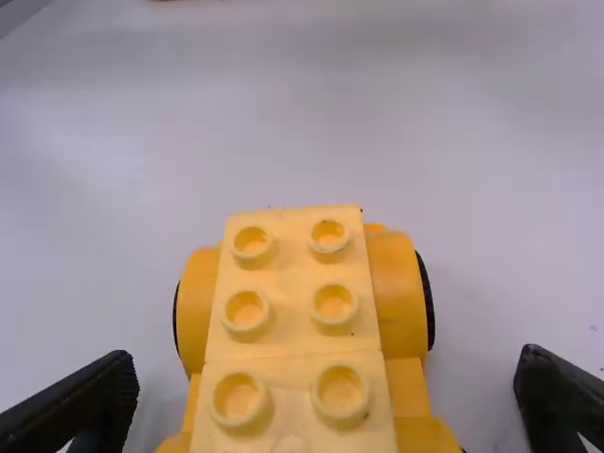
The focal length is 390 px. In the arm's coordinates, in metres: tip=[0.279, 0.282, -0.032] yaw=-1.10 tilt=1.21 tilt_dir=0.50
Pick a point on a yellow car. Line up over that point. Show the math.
Yellow car: pixel (291, 327)
Where the gripper would land: (324, 370)
Offset right in the image ≈ -0.004 m
Offset up in the image ≈ -0.005 m, after correcting for the viewing angle (in raw pixels, the point is above the landing spot)
Image right, in the arm's axes = (cos(yaw), sin(yaw)) = (cos(-1.10), sin(-1.10)) = (0.454, -0.891)
Image up, in the arm's axes = (-sin(yaw), cos(yaw)) = (0.891, 0.454)
Move = offset right × image right + offset up × image up = -0.004 × (0.454, -0.891) + (-0.005) × (0.891, 0.454) = (-0.006, 0.001) m
New position = tip + move = (0.279, 0.282) + (-0.006, 0.001) = (0.273, 0.283) m
Distance to move = √((-0.006)² + 0.001²) = 0.006 m
Lined up to begin with (within 0.02 m)? 0.006 < 0.02, so yes
